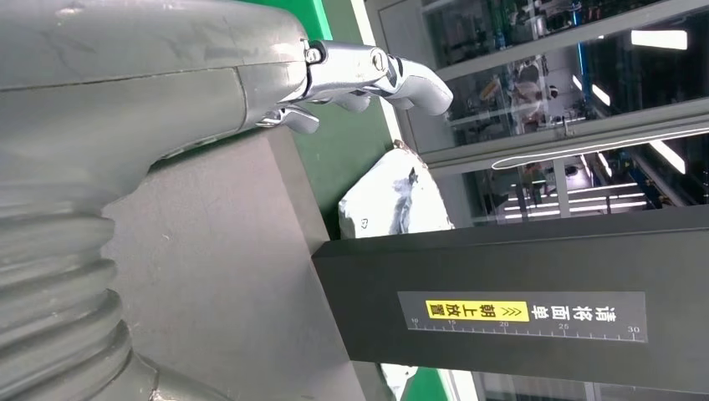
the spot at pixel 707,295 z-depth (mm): 231
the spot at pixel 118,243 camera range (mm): 203
